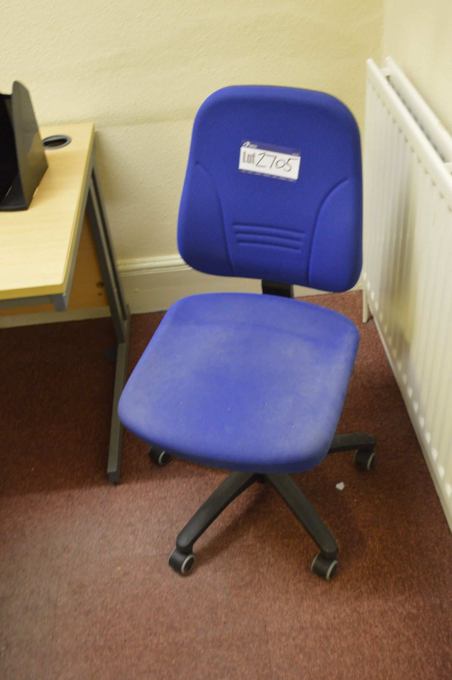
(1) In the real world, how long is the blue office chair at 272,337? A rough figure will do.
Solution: 0.9 m
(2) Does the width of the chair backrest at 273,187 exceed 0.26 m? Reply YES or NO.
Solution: YES
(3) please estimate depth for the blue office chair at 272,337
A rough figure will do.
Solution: 1.8 m
